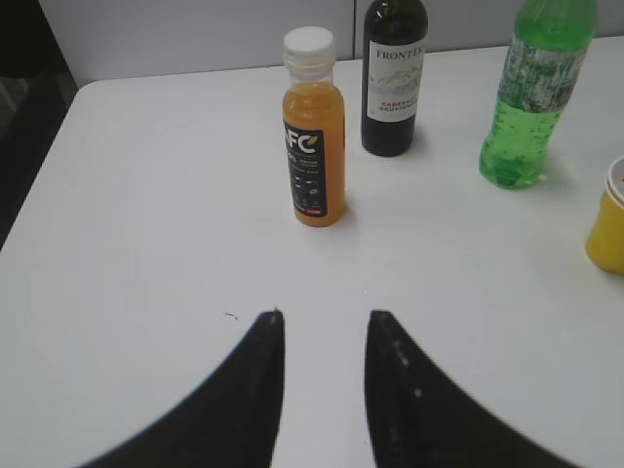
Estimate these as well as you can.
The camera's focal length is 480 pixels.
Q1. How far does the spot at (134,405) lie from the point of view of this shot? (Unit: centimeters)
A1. 35.7 centimeters or so.

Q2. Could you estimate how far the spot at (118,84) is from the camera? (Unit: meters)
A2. Roughly 0.663 meters from the viewpoint.

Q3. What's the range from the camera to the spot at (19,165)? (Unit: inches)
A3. It's roughly 23.5 inches from the lens.

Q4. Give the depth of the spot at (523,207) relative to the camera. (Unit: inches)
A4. Maybe 19.1 inches.

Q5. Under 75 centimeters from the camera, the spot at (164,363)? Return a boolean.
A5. True

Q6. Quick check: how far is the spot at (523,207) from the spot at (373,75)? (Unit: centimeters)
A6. Straight line: 19.9 centimeters.

